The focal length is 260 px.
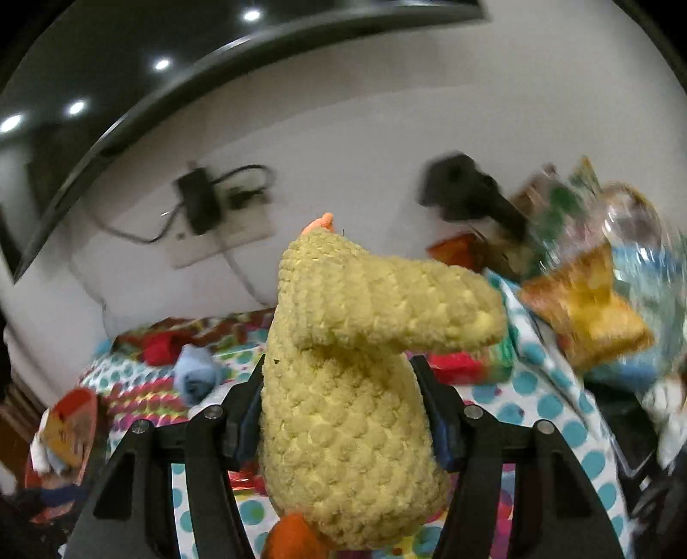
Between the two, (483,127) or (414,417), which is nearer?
(414,417)

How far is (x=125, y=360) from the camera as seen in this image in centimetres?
36.2

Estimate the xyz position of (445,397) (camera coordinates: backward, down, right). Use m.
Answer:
(-0.082, 0.037, 0.035)

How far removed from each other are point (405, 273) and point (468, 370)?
0.546 ft

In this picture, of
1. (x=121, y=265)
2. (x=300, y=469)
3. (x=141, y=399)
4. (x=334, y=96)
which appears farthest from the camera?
(x=121, y=265)

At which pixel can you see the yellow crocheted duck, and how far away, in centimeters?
(344, 408), 7.0 centimeters

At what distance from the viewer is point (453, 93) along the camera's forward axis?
0.726 feet

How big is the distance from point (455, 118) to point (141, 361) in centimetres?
60.8

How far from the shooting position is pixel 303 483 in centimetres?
6.0

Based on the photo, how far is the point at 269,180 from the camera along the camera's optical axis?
0.282 meters

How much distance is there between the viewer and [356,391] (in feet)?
0.239

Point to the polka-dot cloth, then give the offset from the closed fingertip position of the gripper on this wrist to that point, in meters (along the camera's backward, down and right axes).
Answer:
(545, 387), offset (-0.036, 0.045, 0.172)

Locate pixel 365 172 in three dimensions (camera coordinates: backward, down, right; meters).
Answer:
(-0.282, -0.136, 0.026)

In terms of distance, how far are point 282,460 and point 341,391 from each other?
2.9cm

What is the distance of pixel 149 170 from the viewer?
0.850 ft

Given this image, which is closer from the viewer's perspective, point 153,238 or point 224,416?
point 224,416

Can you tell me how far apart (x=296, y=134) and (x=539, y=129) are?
0.322 meters

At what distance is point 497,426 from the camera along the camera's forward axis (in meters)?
0.063

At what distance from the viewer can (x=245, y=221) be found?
0.999 ft
